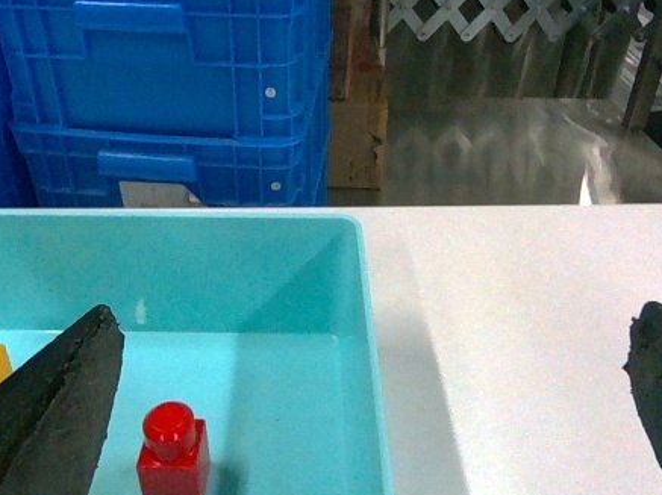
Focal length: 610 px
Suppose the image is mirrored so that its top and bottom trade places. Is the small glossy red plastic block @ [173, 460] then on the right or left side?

left

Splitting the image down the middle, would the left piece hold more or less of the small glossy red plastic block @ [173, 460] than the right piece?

more

